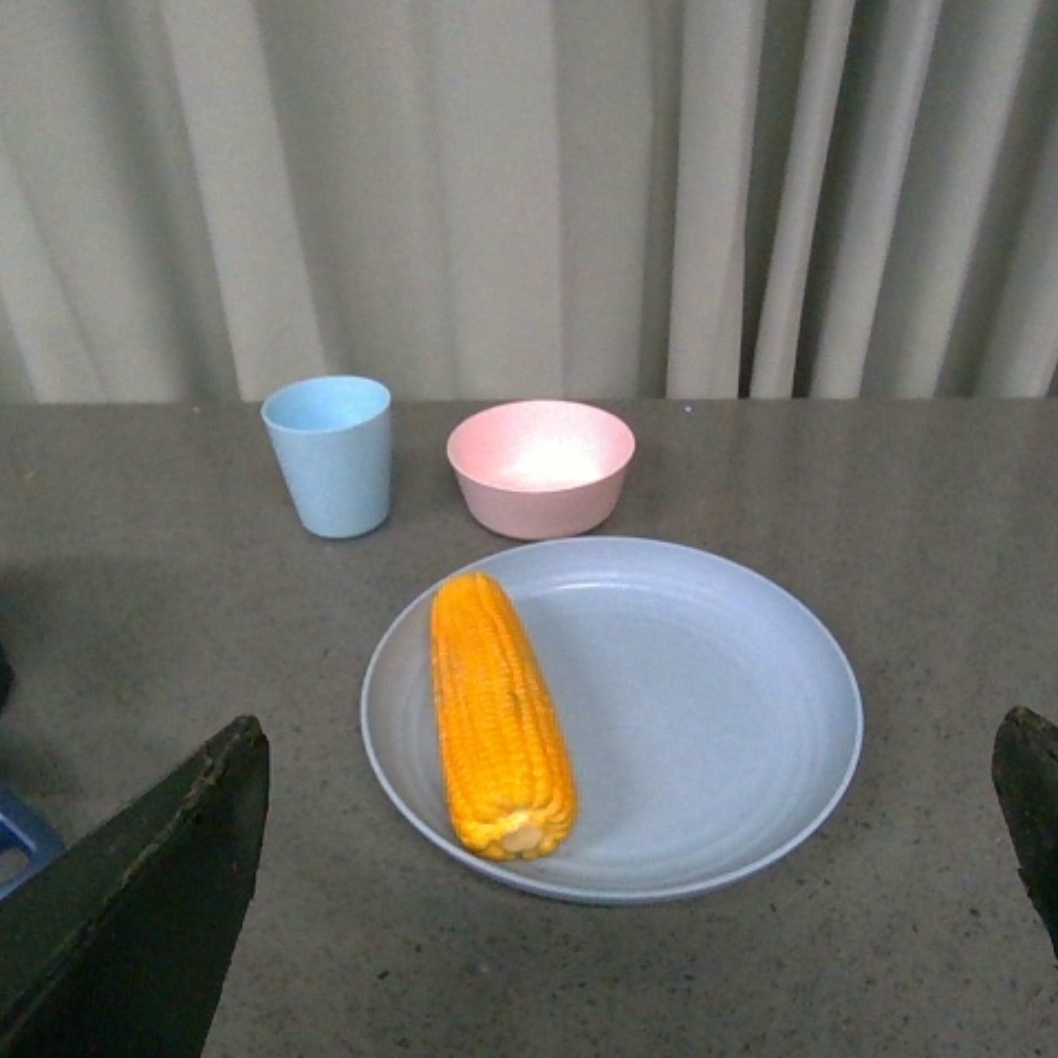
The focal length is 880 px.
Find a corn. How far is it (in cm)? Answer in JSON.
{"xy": [508, 776], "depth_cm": 33.5}
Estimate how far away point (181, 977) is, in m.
0.080
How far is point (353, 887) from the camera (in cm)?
34.3
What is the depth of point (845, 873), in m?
0.347
